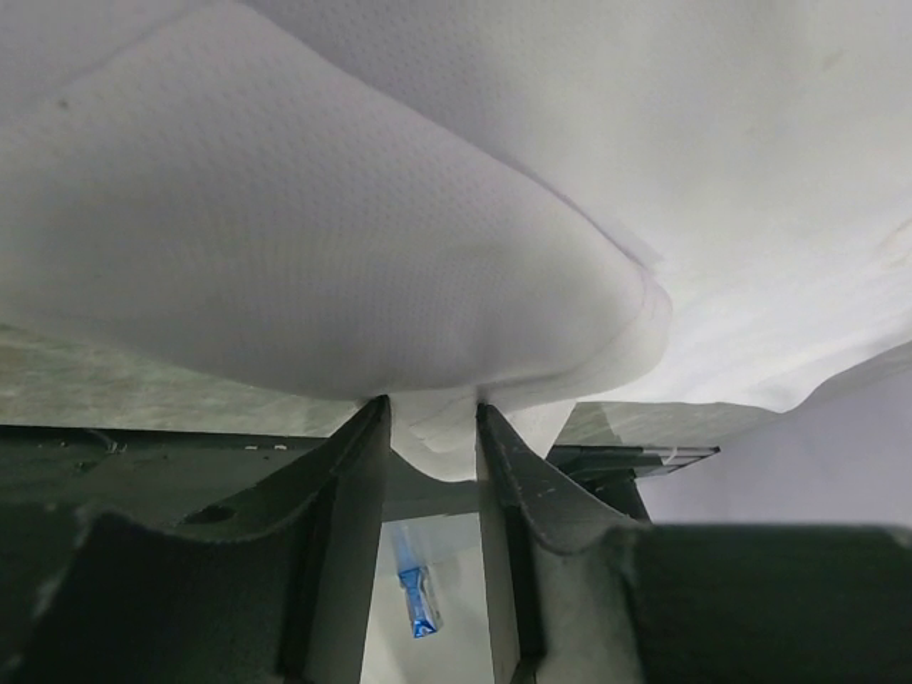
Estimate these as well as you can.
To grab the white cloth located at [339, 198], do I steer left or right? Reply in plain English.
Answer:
Easy: left.
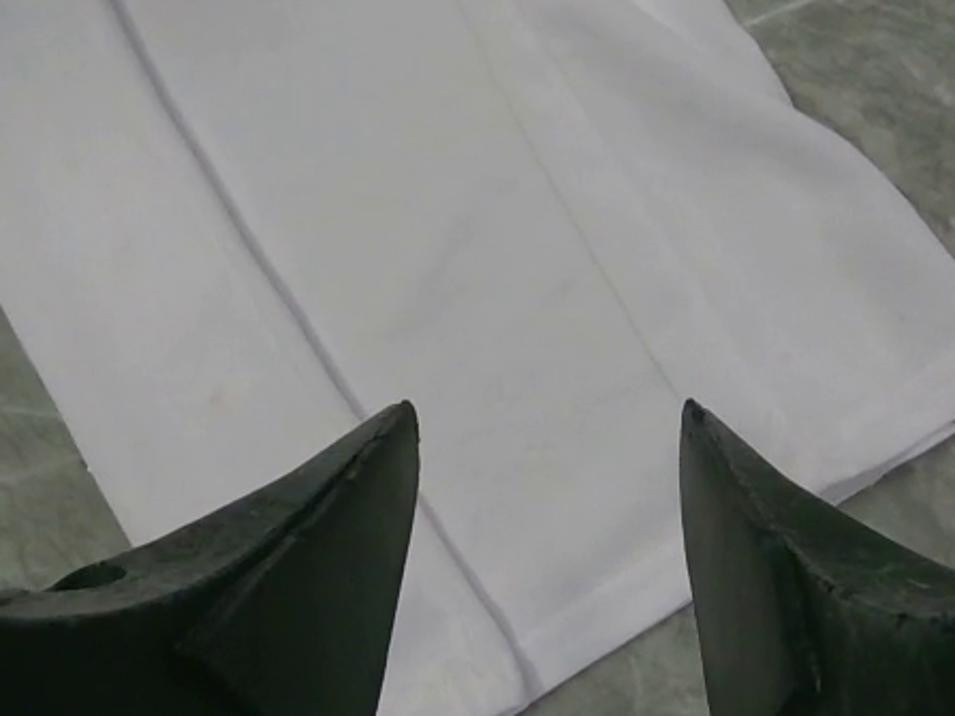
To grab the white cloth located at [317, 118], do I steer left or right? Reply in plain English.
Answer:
Easy: left.
